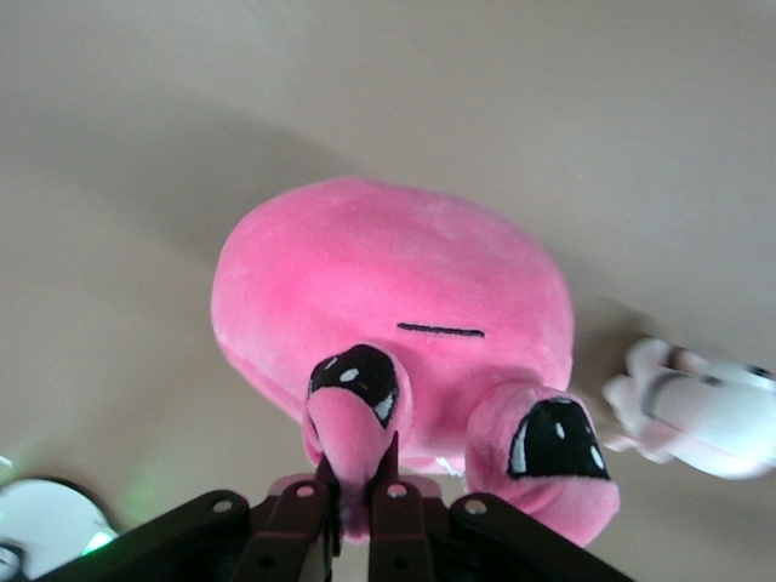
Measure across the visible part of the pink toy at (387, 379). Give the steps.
Real span ≈ 14.7 cm
Opposite edges: (279, 407), (573, 333)
Apparent span = √((573 − 279)² + (407 − 333)²) = 303 px
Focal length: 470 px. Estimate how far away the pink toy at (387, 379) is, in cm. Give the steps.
Depth = focal length × real span / apparent span = 470 × 14.7 / 303 = 22.8 cm
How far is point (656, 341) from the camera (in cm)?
54.4
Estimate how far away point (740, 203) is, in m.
0.499
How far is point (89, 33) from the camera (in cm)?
43.7
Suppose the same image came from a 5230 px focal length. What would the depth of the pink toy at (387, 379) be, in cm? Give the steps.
Depth = focal length × real span / apparent span = 5230 × 14.7 / 303 = 253.7 cm
